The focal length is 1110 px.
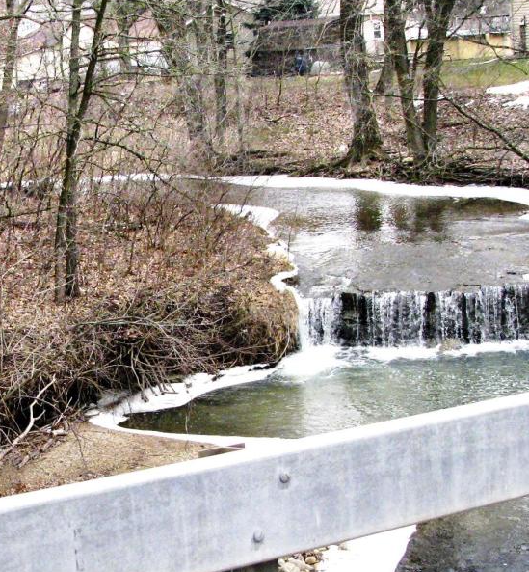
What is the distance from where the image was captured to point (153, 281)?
43.8ft

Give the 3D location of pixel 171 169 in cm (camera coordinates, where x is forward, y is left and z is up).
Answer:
(1441, 120, 150)

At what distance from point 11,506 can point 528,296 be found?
12.3 metres

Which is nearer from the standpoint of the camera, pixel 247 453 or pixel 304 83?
pixel 247 453

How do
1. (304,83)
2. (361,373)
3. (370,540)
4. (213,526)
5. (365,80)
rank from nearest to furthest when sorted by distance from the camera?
1. (213,526)
2. (370,540)
3. (361,373)
4. (365,80)
5. (304,83)

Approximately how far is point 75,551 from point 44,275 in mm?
10240

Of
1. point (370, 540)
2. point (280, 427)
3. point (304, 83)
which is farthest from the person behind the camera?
point (304, 83)

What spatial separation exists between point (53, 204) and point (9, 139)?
1.37 metres

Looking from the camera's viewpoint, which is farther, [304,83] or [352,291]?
[304,83]

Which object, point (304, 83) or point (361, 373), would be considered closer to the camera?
point (361, 373)

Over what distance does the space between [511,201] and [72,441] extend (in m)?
13.8

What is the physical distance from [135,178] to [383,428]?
11646mm

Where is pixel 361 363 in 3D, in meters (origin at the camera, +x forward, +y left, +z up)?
(13.55, -1.20, -0.95)

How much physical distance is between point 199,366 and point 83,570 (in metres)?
9.85

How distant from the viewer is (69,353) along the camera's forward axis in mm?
11249

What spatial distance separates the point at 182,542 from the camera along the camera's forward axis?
10.2 feet

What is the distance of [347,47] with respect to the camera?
2300cm

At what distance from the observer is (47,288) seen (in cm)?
1260

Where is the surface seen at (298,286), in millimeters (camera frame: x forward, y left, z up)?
(15028, -457, -2)

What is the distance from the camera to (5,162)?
46.3 feet

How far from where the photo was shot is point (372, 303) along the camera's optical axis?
566 inches

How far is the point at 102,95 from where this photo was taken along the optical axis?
41.6 ft

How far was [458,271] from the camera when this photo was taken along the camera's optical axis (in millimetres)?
15362
